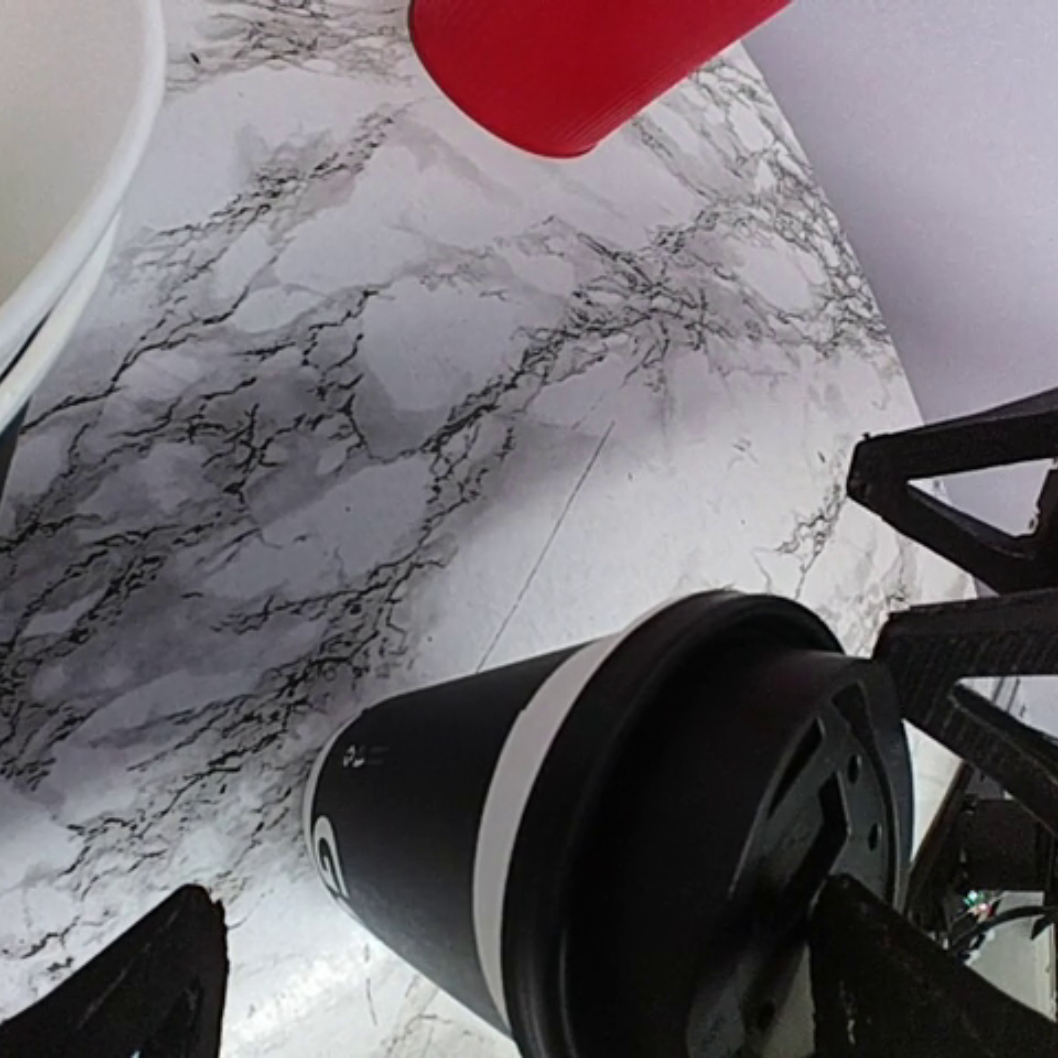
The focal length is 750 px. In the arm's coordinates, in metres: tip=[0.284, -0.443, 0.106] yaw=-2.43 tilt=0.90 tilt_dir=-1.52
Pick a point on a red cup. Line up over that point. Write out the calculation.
Red cup: at (549, 76)
Spot straight below the gripper: (514, 930)
Offset right in the image ≈ 0.067 m
Offset up in the image ≈ 0.250 m
Image right, in the arm's axes = (cos(yaw), sin(yaw)) = (cos(-2.43), sin(-2.43)) = (-0.757, -0.653)
Image up, in the arm's axes = (-sin(yaw), cos(yaw)) = (0.653, -0.757)
Move = offset right × image right + offset up × image up = 0.067 × (-0.757, -0.653) + 0.250 × (0.653, -0.757) = (0.113, -0.233) m
Target = tip + move = (0.284, -0.443) + (0.113, -0.233) = (0.397, -0.676) m
Distance to move = √(0.113² + (-0.233)²) = 0.259 m
Already lined up (within 0.02 m)? 0.259 ≥ 0.02, so no
